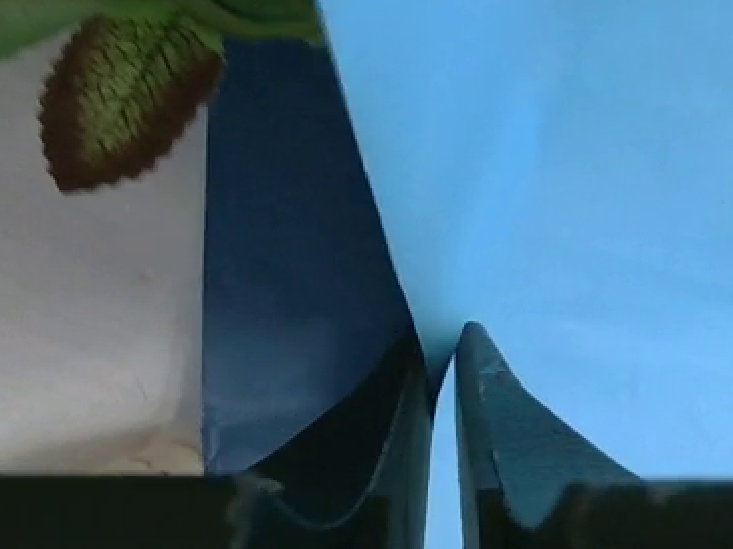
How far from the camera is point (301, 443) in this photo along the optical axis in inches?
3.51

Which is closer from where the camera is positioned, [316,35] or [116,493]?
[116,493]

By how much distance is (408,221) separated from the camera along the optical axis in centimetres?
14.0

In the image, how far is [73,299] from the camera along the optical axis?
0.483ft

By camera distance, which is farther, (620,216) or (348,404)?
(620,216)

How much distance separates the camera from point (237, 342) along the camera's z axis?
16.2 centimetres

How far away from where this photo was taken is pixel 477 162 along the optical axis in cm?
14.8

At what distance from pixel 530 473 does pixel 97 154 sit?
60 mm

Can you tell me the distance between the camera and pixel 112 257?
5.70 inches

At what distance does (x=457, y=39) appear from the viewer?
131 mm

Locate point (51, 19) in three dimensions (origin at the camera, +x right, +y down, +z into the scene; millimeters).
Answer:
(-36, -29, 93)

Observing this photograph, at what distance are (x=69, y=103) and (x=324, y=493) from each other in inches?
2.14

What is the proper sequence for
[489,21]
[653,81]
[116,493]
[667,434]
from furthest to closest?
[667,434] > [653,81] > [489,21] > [116,493]

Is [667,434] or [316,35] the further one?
[667,434]

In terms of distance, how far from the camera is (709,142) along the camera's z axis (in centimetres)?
17.0

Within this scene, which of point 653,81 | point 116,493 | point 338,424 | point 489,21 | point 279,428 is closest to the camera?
point 116,493

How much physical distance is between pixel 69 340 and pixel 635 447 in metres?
0.153

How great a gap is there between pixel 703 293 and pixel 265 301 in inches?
4.55

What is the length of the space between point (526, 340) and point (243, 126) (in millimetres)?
87

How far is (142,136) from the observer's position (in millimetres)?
95

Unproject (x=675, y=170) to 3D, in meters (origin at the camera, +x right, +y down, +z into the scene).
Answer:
(0.070, -0.023, 0.171)

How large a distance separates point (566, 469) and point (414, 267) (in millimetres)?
72

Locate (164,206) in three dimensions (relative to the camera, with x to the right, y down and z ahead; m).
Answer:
(-0.035, -0.012, 0.142)
